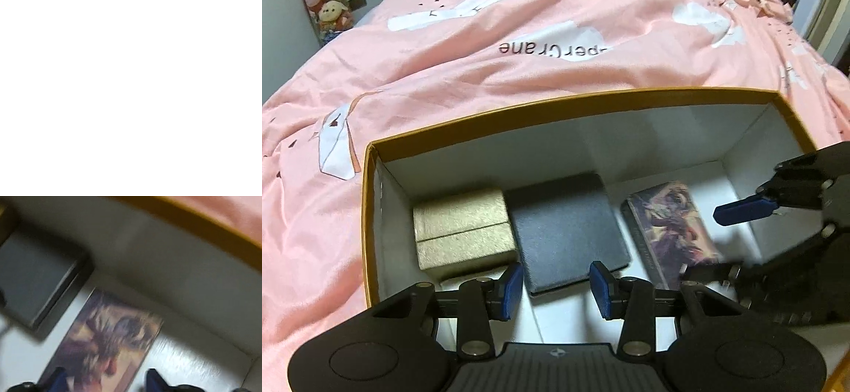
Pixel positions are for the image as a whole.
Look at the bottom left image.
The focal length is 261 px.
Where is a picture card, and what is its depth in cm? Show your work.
Location: (111, 352)
Opposite edges: (63, 338), (133, 377)
Apparent size = √((133 - 63)² + (377 - 338)²) = 80 px
Real size ≈ 5.6 cm
Distance = focal length × real size / apparent size = 261 × 5.6 / 80 = 18.3 cm
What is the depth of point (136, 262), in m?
0.174
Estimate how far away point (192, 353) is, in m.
0.193
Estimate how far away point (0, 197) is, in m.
0.193
